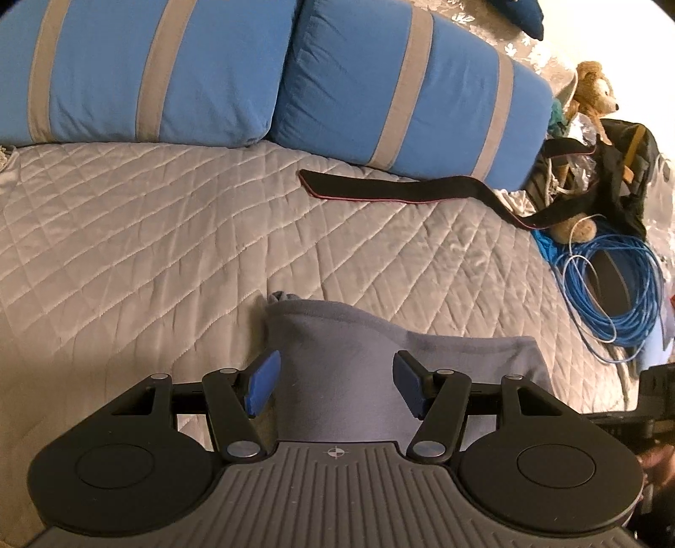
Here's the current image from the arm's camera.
What's nearer the camera in this picture, the surface at (x=194, y=327) or the surface at (x=540, y=411)?

the surface at (x=540, y=411)

Between the surface at (x=195, y=177) and the surface at (x=187, y=58), how far is it?

around 18.3 centimetres

How far is it from the surface at (x=101, y=233) over to the surface at (x=551, y=236)?

around 84.2 centimetres

Let me know the depth of the surface at (x=551, y=236).

around 61.1 centimetres

depth from camera for the surface at (x=101, y=233)

around 27.3 centimetres

Please report the distance between the lens and the surface at (x=195, y=177).

around 37.0 centimetres

What depth does the camera see the surface at (x=261, y=315) at?

around 28.5 centimetres

